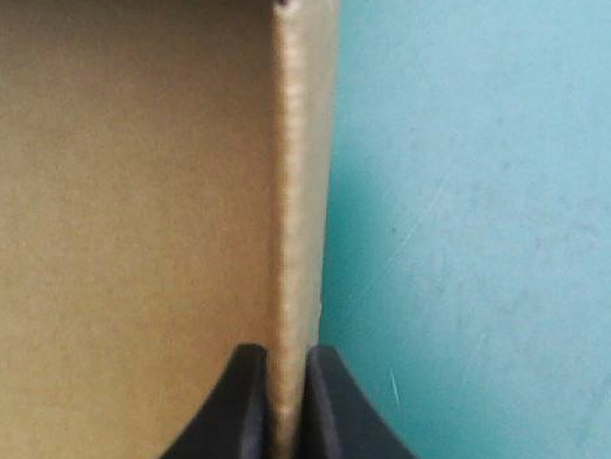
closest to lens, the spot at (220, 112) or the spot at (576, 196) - the spot at (220, 112)
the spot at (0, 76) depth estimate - 7.2 inches
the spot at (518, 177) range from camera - 8.9 inches
